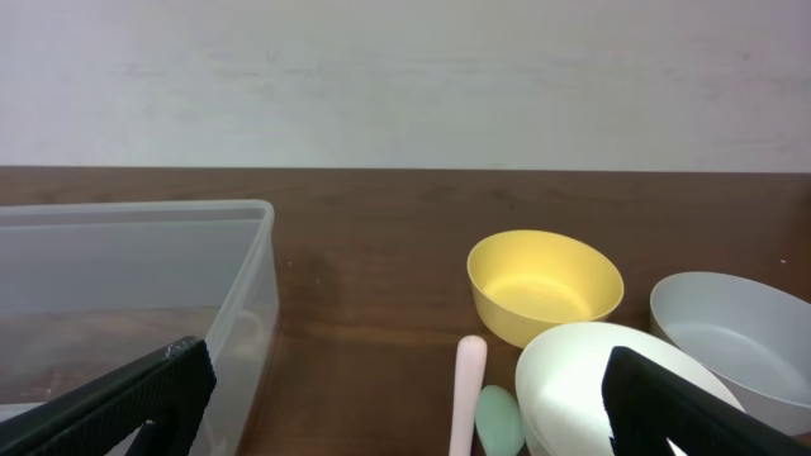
side offset from the jaws to the container near (736, 322): Right: 10 inches.
the yellow cup distance (gripper tips): 12 inches.
jaw tips to the container near (736, 322) forward along the tool axis: 7 inches.
